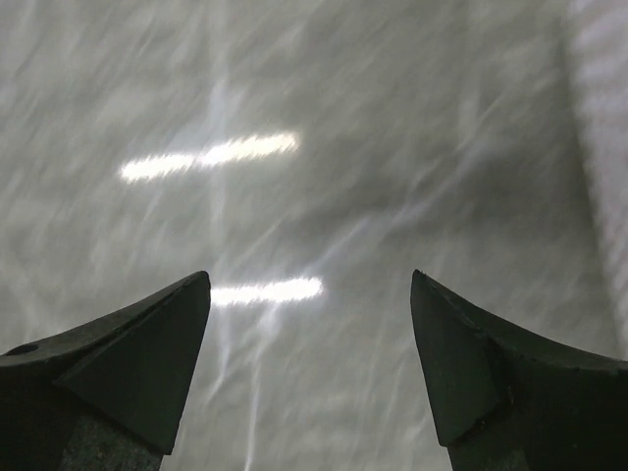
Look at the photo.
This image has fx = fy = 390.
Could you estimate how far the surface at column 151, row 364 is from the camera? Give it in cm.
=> approx. 9.9 centimetres
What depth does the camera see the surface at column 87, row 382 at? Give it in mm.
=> approx. 73 millimetres
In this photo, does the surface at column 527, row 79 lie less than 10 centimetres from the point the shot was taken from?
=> nope
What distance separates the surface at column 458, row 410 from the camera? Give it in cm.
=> approx. 9.5 centimetres
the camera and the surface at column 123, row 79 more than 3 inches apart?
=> yep
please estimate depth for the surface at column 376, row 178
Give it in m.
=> approx. 0.178 metres
